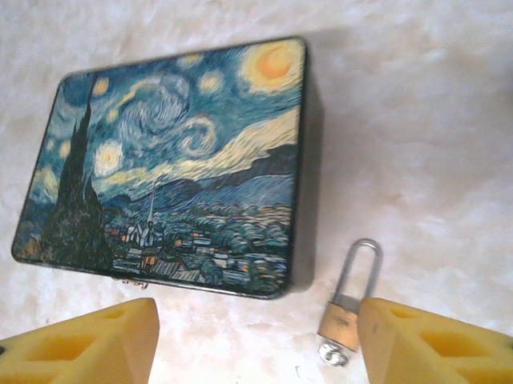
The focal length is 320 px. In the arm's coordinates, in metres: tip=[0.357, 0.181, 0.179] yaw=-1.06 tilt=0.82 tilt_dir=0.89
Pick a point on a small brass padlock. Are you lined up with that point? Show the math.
Small brass padlock: pixel (343, 315)
Spot straight below the gripper: (335, 300)
Error right in the image: about 0.006 m
Error up in the image: about -0.010 m
Image right, in the arm's axes = (cos(yaw), sin(yaw)) = (cos(-1.06), sin(-1.06)) = (0.489, -0.872)
Image up, in the arm's axes = (-sin(yaw), cos(yaw)) = (0.872, 0.489)
Move = error right * image right + error up * image up = 0.006 * (0.489, -0.872) + (-0.010) * (0.872, 0.489) = (-0.006, -0.010) m
Goal = tip + move = (0.357, 0.181) + (-0.006, -0.010) = (0.351, 0.171) m
Length of the move = sqrt((-0.006)^2 + (-0.010)^2) = 0.012 m
Lined up (within 0.02 m)? 0.012 < 0.02, so yes
